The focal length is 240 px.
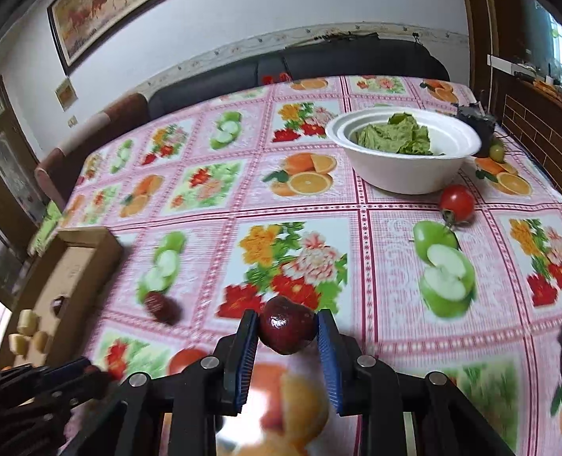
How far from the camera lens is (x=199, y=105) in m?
0.41

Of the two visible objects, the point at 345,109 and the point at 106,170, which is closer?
the point at 345,109

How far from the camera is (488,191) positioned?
18.4 centimetres

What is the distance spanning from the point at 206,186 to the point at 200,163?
0.07m

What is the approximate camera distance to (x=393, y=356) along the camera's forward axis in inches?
4.66

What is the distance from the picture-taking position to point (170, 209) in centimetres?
27.9

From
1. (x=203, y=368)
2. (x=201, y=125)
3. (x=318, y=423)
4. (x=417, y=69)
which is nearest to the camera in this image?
(x=203, y=368)

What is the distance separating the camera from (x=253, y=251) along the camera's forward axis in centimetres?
20.1

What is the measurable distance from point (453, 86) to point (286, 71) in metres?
0.99

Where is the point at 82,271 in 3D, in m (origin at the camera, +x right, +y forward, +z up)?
(-0.207, 0.189, -0.038)

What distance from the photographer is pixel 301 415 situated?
107 millimetres

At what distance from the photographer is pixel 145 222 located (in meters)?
0.28

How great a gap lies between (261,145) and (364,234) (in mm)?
205

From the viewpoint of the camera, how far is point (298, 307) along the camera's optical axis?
0.366ft

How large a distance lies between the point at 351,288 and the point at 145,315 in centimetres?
17.4

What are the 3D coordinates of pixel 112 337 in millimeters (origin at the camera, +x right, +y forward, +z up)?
(-158, 170, -96)

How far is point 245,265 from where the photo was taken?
0.635ft

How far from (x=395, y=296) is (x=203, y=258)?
0.16 metres

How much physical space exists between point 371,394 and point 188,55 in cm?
187.3

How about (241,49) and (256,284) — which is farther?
(241,49)

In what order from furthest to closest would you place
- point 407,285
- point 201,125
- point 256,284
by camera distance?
point 201,125
point 256,284
point 407,285

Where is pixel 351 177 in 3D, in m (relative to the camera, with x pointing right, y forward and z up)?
(0.072, 0.240, 0.053)
